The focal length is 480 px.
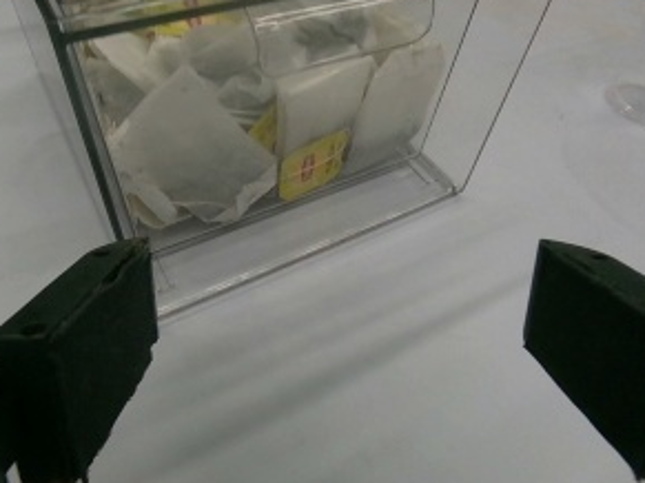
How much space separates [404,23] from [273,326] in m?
0.12

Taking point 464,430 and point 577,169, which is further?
point 577,169

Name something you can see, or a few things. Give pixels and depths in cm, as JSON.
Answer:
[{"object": "box", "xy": [269, 116], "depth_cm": 17.9}, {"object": "tea bags", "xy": [191, 149], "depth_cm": 16.5}]

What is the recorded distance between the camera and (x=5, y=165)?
21.7 cm

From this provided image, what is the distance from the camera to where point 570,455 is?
16.4 centimetres

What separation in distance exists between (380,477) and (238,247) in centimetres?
10.3

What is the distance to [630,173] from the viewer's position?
0.861 ft

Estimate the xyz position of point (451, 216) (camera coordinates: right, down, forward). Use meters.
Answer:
(0.059, -0.012, 0.228)

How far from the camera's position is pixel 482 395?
173 millimetres

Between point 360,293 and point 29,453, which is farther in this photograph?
point 360,293

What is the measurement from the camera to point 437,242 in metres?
0.22

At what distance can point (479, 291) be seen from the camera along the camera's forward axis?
202 millimetres

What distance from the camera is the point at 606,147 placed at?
0.903 feet

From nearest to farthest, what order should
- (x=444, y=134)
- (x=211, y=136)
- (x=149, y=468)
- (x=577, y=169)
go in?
1. (x=149, y=468)
2. (x=211, y=136)
3. (x=444, y=134)
4. (x=577, y=169)

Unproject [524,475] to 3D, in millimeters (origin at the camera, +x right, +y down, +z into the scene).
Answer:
(64, 75, 158)

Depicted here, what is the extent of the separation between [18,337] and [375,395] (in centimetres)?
12.9

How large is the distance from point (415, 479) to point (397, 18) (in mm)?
155

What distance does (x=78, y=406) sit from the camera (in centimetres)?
6.7
